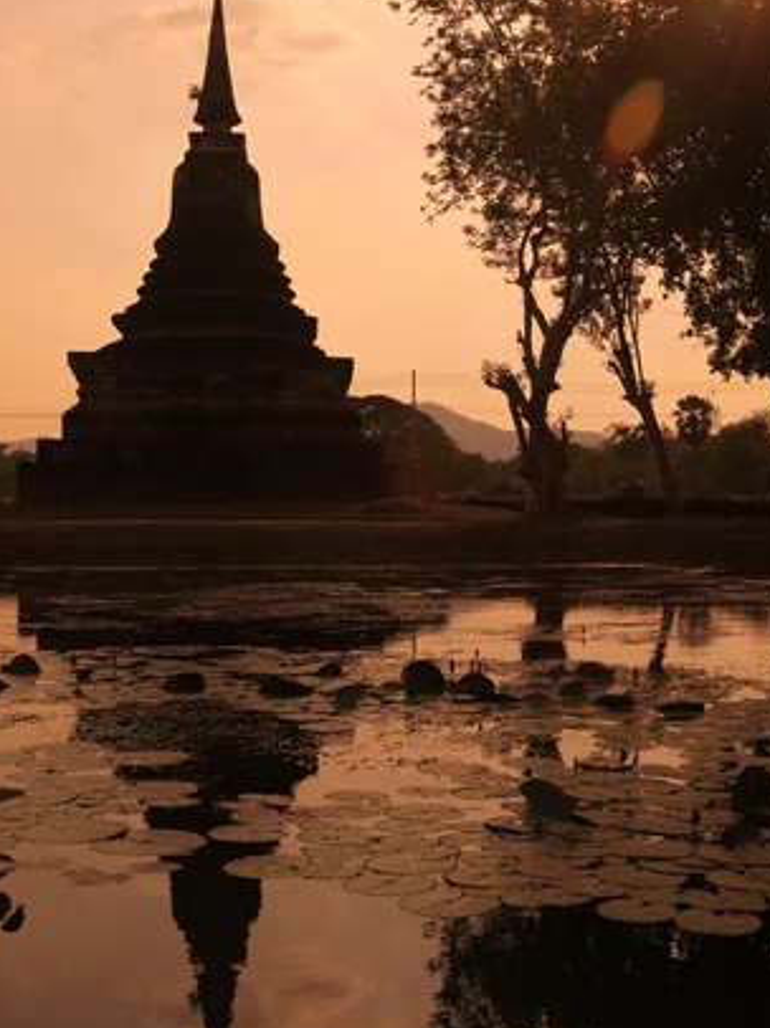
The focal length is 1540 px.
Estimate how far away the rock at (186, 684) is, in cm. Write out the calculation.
Endpoints: (163, 683), (206, 683)
Physical size ≈ 27.3 cm
Apparent size = 206 - 163 = 43 px
Depth = focal length * physical size / apparent size = 1540 * 27.3 / 43 = 977.7 cm
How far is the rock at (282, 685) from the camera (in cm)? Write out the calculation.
Endpoints: (258, 685), (311, 689)
Physical size ≈ 34.0 cm
Apparent size = sqrt((311 - 258)^2 + (689 - 685)^2) = 53 px
Depth = focal length * physical size / apparent size = 1540 * 34.0 / 53 = 987.9 cm
